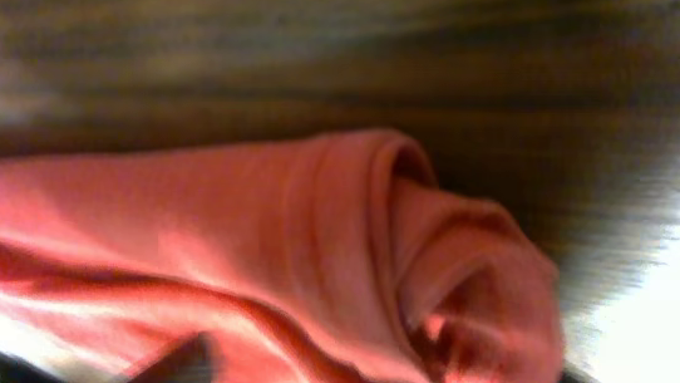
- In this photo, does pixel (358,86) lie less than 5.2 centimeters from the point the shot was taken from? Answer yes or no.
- no
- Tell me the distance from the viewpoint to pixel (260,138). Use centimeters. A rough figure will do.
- 9 centimeters
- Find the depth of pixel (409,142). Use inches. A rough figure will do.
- 3 inches
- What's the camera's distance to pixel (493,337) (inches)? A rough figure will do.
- 3 inches
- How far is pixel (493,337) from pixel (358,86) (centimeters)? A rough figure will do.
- 5 centimeters
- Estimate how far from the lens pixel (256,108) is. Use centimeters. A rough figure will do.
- 8 centimeters
